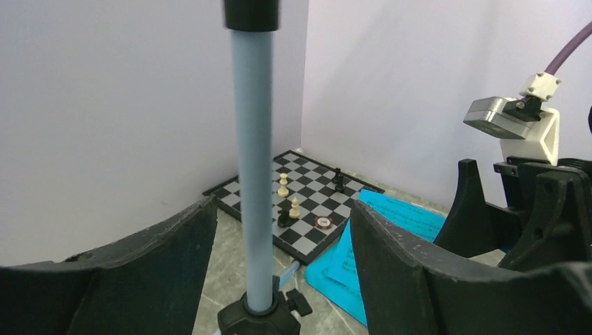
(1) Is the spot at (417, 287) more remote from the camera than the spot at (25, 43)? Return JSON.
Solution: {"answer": false}
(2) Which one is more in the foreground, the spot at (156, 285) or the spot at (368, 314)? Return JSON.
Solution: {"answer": "spot at (156, 285)"}
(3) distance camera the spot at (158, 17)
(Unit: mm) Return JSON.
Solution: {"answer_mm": 504}
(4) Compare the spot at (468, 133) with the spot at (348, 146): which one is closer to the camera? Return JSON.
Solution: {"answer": "spot at (468, 133)"}
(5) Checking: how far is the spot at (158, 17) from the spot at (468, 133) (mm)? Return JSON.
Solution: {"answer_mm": 676}
